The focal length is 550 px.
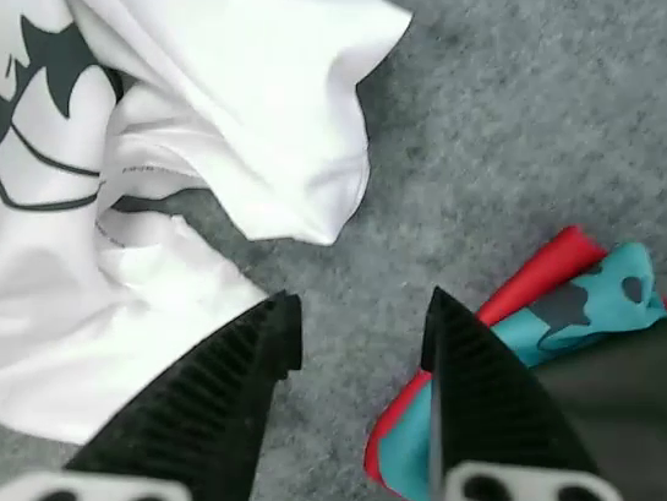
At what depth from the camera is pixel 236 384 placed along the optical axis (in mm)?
101

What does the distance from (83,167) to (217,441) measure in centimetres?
12.9

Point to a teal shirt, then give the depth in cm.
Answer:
(563,317), 21.9 cm

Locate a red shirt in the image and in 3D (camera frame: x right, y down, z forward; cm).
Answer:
[539, 281], at (8.6, 1.3, 23.2)

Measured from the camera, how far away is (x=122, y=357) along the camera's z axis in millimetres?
217

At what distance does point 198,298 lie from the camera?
21.6cm

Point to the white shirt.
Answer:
(222,71)

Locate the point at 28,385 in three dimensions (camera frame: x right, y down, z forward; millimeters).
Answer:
(-118, 52, 219)

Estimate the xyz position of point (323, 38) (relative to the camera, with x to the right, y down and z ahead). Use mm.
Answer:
(-3, -66, 172)

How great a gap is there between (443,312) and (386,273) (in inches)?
4.55

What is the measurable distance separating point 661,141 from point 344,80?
0.140m

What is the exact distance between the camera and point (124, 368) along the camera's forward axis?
0.218 meters

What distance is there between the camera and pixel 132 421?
3.56 inches

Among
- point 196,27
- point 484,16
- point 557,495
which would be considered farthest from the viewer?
point 484,16

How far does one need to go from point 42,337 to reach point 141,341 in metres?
0.036

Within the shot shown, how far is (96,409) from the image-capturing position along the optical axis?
0.221 meters

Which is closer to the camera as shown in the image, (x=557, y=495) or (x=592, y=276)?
(x=557, y=495)

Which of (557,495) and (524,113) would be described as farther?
(524,113)

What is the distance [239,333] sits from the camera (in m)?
0.114

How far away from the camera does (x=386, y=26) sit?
17.3 centimetres
